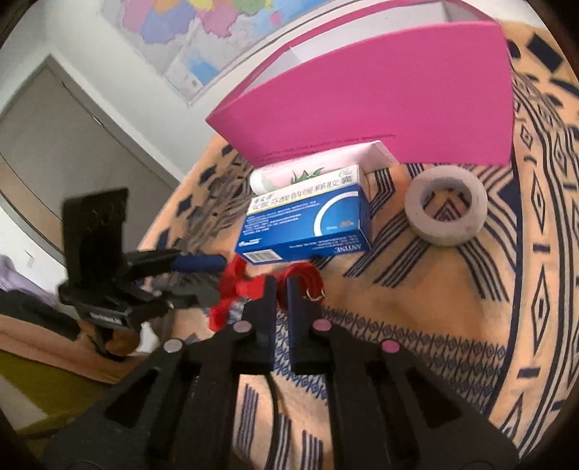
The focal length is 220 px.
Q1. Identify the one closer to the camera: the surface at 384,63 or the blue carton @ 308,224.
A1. the surface at 384,63

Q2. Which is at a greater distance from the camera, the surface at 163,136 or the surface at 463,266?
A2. the surface at 163,136

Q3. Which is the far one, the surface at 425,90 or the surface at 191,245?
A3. the surface at 191,245

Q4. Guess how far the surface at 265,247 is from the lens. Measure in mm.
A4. about 165 mm

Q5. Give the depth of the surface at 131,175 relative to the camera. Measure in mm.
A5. about 1174 mm

